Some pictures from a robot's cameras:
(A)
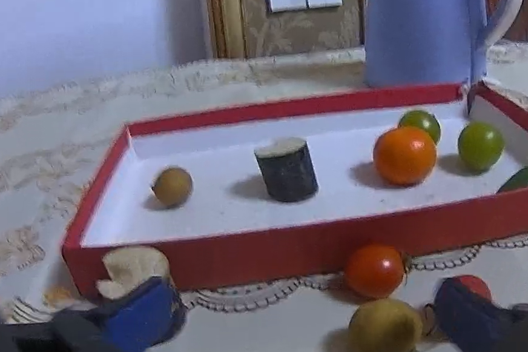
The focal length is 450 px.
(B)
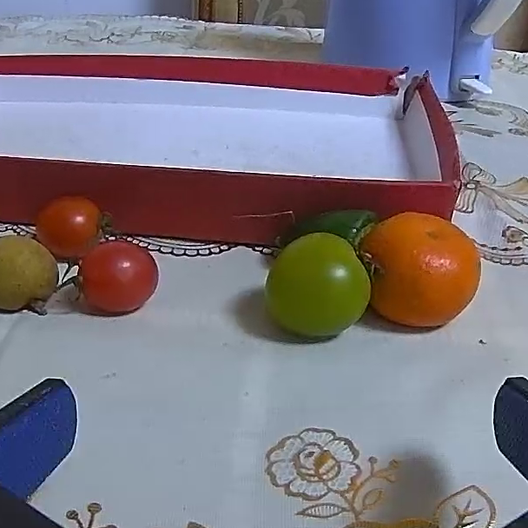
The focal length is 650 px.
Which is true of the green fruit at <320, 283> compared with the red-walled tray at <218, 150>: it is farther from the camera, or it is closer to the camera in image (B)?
closer
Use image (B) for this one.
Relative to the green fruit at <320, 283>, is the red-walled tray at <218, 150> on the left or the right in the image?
left
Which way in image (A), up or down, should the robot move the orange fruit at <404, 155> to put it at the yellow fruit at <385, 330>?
down
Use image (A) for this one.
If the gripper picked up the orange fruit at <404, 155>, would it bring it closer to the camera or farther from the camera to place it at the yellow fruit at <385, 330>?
closer
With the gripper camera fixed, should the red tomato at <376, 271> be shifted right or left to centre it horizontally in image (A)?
left
